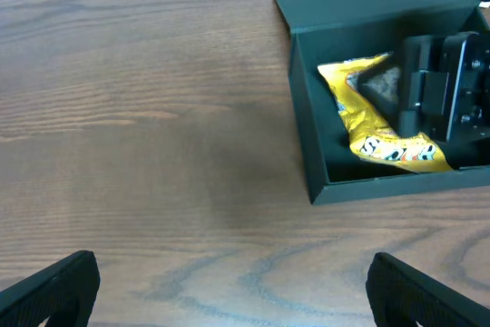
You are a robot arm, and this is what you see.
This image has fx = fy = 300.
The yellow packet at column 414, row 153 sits 27.5 cm from the gripper's fingertips.
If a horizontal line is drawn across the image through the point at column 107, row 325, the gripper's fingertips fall above it.
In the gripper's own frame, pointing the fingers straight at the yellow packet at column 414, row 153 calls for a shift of 18.5 cm right and 4.8 cm down.
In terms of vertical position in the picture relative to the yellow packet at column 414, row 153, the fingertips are further down.
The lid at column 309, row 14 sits 42.4 cm from the gripper's fingertips.
